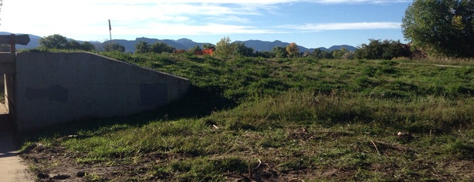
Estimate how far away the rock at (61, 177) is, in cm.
600.0
